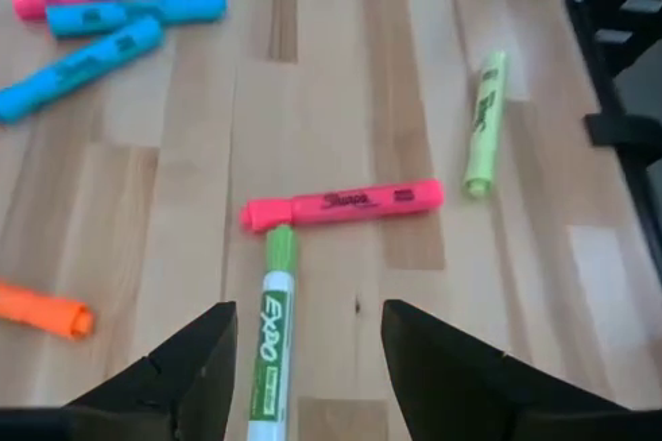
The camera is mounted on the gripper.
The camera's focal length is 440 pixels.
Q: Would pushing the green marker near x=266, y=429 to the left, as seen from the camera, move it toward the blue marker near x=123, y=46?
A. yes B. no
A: A
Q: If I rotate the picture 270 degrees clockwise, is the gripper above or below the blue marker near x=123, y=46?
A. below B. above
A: B
